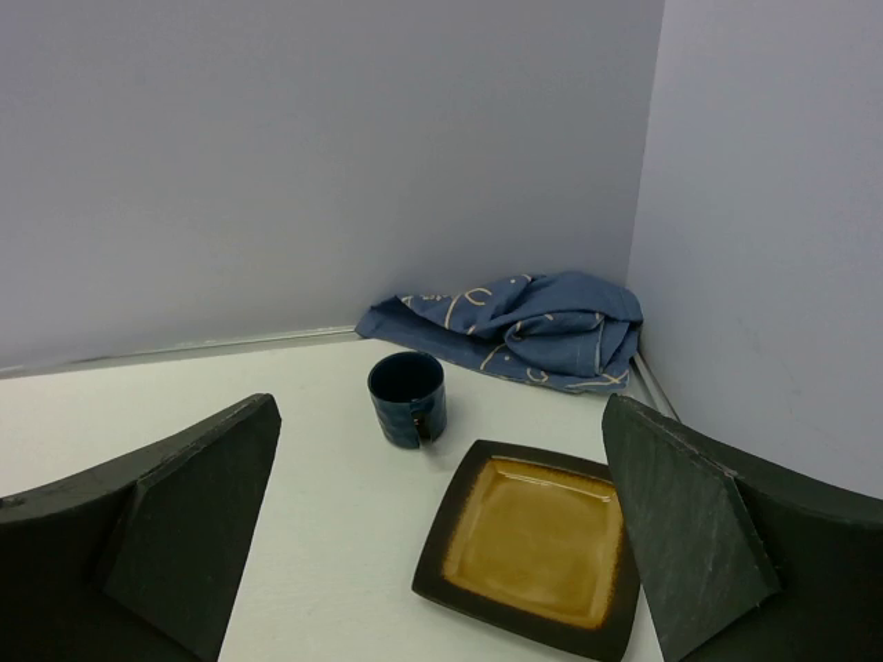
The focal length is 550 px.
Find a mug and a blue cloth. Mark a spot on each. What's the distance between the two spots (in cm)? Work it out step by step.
Mug: pixel (406, 385), depth ≈ 67.7 cm
Blue cloth: pixel (559, 331), depth ≈ 74.3 cm
Difference in the image plane ≈ 21.6 cm
Depth difference = 74.3 − 67.7 = 6.6 cm
Straight-line distance = √(difference in the image plane² + depth difference²) = √(21.6² + 6.6²) = 22.6 cm
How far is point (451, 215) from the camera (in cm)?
75.2
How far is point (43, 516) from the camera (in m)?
0.07
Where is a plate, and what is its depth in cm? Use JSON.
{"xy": [526, 550], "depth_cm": 53.1}
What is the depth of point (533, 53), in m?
0.63
